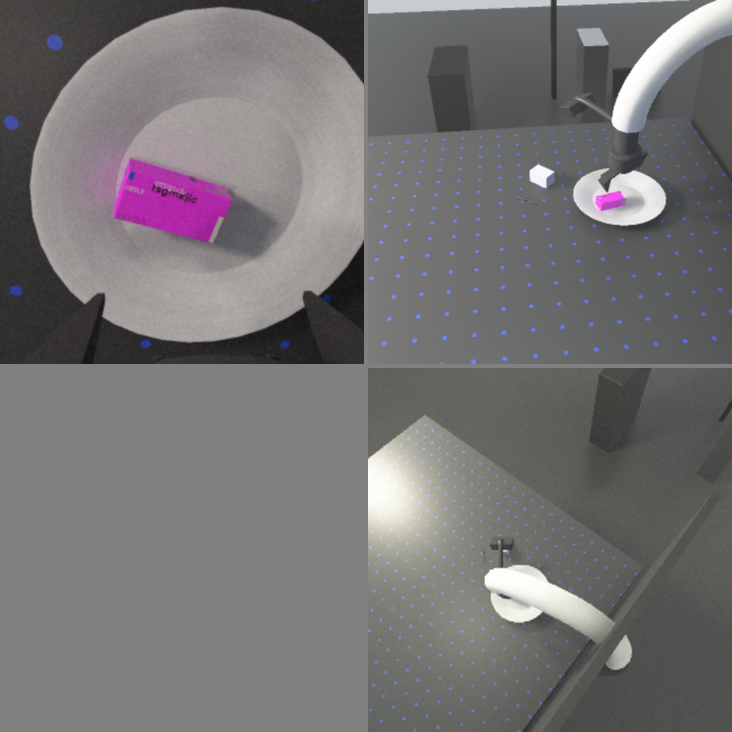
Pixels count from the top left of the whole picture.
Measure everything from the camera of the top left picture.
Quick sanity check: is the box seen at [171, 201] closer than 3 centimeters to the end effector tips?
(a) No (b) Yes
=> (a)
